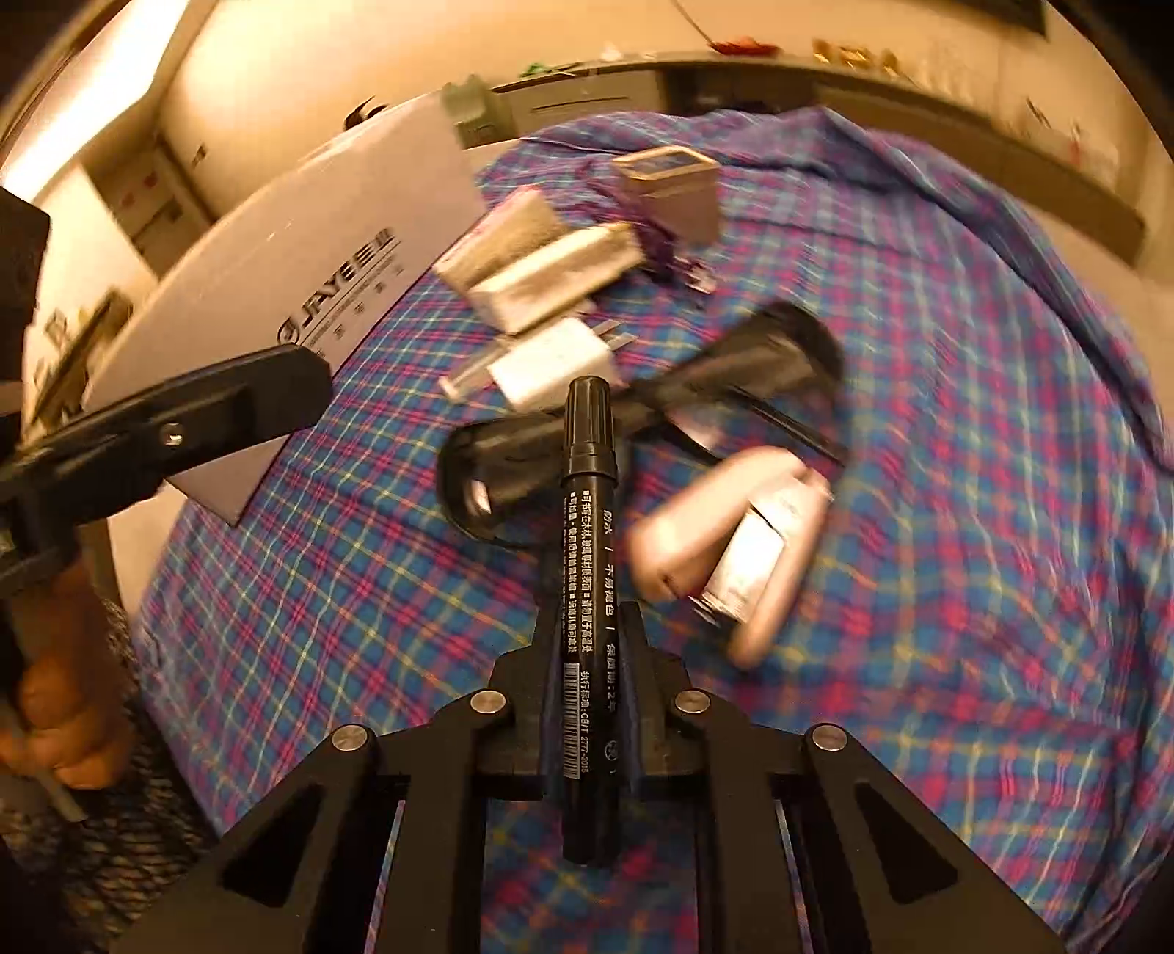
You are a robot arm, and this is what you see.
the black marker width across: 1.3 cm
more remote of the black marker and the white box at (307, 263): the white box
the plaid cloth observed depth: 16.3 cm
